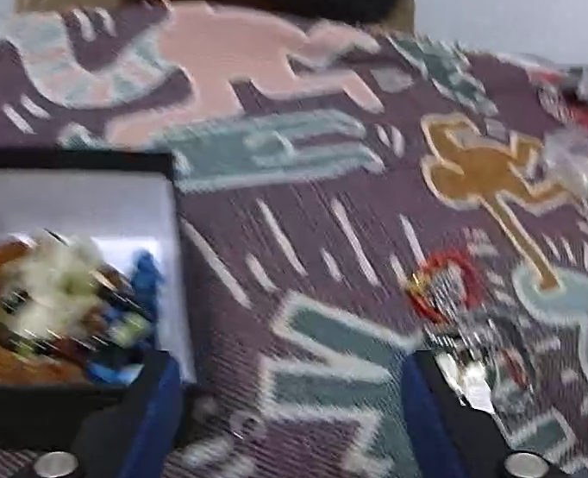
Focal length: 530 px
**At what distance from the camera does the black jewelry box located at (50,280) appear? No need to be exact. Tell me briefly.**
From the lens, the black jewelry box located at (50,280) is about 0.20 metres away.

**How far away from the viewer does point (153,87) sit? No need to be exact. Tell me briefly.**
Seen from the camera, point (153,87) lies at a depth of 0.36 metres.

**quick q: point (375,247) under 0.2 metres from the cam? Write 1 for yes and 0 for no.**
0

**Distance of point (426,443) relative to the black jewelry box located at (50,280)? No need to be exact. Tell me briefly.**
The estimated distance from point (426,443) to the black jewelry box located at (50,280) is 0.17 metres.

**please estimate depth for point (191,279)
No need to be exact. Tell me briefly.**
The camera sees point (191,279) at a depth of 0.26 metres.

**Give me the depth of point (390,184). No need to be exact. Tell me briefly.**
Point (390,184) lies at roughly 0.36 metres from the camera.

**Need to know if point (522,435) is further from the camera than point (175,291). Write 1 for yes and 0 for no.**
1

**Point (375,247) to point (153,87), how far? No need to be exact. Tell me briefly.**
The Euclidean distance from point (375,247) to point (153,87) measures 0.20 metres.

